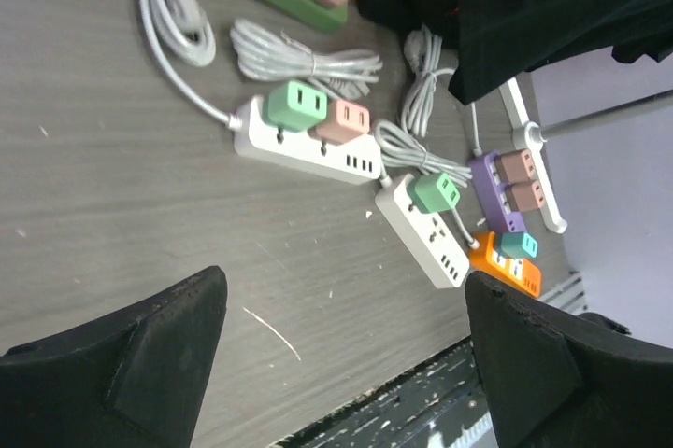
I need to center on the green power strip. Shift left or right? Left
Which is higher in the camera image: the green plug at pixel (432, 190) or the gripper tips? The green plug at pixel (432, 190)
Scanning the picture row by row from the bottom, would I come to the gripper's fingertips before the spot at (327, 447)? No
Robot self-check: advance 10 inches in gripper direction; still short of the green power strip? Yes
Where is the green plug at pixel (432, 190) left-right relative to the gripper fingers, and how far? Right by 3.6 inches
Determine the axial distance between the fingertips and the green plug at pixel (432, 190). About 9.3 inches
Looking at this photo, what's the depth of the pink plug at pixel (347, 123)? About 14.4 inches
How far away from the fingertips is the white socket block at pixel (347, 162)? About 11.2 inches
